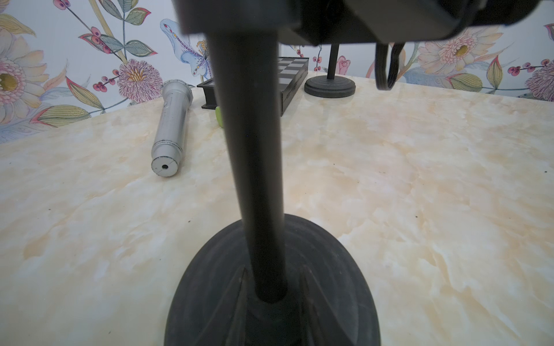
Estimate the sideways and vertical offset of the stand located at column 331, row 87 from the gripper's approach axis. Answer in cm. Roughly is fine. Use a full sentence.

The sideways and vertical offset from the gripper's axis to the stand located at column 331, row 87 is 12 cm to the right and 5 cm up.

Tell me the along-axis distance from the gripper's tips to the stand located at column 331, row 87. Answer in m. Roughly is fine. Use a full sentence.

The remaining forward travel before the fingers are even with the stand located at column 331, row 87 is 0.38 m.

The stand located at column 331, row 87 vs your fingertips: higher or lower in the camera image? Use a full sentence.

The stand located at column 331, row 87 is higher in the camera image.

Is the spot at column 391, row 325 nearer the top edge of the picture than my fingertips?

No.

